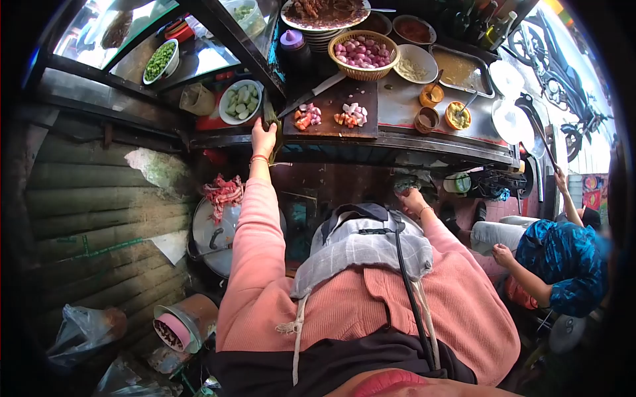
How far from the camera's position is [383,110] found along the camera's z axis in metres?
0.54

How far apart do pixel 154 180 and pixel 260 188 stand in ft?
1.57

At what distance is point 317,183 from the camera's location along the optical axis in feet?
4.59

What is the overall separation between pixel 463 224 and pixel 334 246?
4.714 feet

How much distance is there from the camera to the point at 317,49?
492mm

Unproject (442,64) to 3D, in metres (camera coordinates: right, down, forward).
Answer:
(0.430, -0.441, 0.467)

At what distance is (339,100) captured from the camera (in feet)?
1.70

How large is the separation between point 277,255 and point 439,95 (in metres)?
0.61

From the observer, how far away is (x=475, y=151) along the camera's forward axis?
456 mm

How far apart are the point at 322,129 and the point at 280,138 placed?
0.417ft

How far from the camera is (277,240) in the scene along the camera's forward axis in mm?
379

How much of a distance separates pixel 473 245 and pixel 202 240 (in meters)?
1.35

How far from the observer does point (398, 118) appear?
52.6cm

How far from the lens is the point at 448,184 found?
1.16 meters

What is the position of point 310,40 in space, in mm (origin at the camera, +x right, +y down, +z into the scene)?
(-10, -447, 456)

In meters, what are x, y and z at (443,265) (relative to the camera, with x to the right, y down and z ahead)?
(0.165, 0.087, 0.210)

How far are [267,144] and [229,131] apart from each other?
0.28 m

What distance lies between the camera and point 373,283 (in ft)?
0.67
